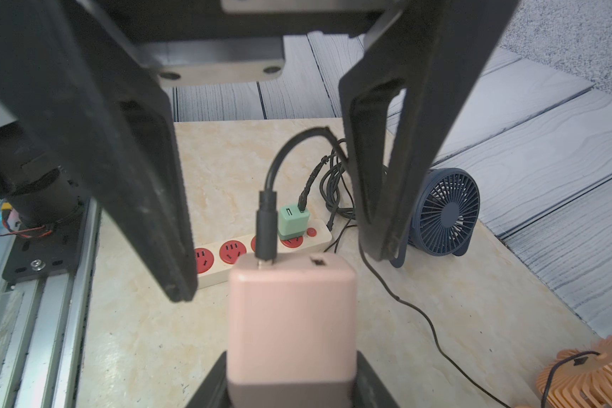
How far is the little mint-green cube adapter in front of your fingers, counting only the direction they point? (Unit: m) Leave out the unit.
Answer: 0.233
how far is the slatted navy fan off the gripper centerline, left or right? (Unit: m)
Answer: 0.224 to the right
Check whether the end effector's approach axis comes within 0.042 m of the little mint-green cube adapter. Yes or no?
Answer: no
How far ahead, along the approach direction, is the slatted navy fan from the gripper fingers? (Unit: m) Leave out the unit.
Answer: 0.257
